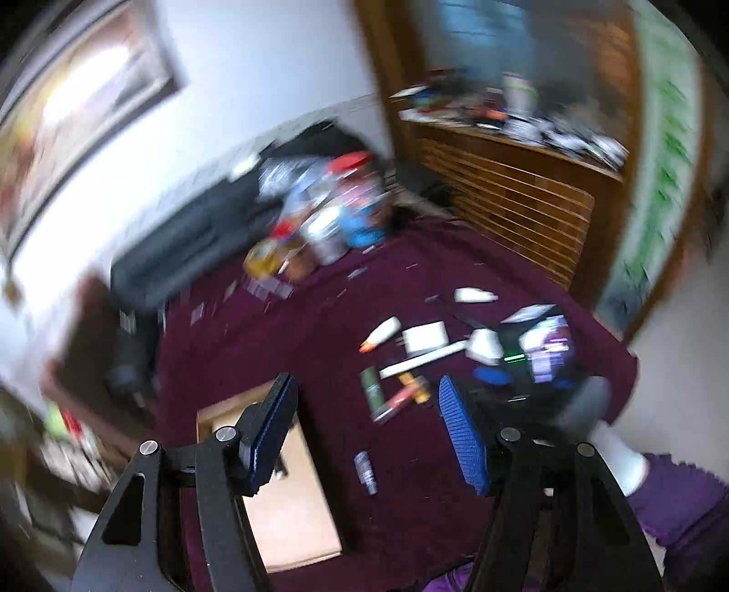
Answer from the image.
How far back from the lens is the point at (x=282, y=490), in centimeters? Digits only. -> 35.1
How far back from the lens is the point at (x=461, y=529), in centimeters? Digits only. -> 26.3
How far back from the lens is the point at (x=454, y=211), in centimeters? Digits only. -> 140.4
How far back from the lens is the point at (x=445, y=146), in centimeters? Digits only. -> 116.5
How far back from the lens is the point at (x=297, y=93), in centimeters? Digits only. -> 133.4
